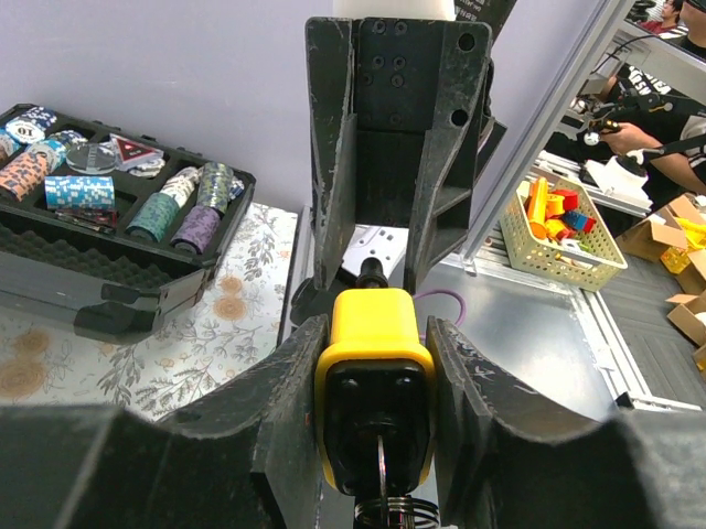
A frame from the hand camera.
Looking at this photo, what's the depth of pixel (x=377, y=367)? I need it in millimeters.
105 mm
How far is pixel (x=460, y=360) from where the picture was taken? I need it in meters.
0.102 m
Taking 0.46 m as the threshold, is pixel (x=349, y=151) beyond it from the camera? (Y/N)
N
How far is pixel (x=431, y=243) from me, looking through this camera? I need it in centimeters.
21.6 cm
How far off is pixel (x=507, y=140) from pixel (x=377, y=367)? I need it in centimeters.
69.1 cm
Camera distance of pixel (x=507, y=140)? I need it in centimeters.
71.9 cm
